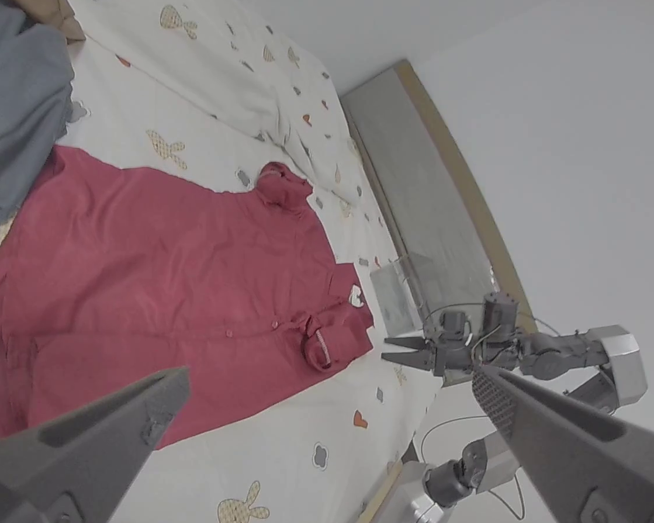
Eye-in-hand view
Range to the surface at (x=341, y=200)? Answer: 96.0 centimetres
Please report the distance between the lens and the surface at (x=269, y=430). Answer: 40.9 centimetres
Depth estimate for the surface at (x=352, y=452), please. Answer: 54.4 centimetres
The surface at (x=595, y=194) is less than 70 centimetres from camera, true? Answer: nope
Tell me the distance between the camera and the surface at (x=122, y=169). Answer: 33.7 centimetres
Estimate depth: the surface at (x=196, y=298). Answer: 38.6 centimetres
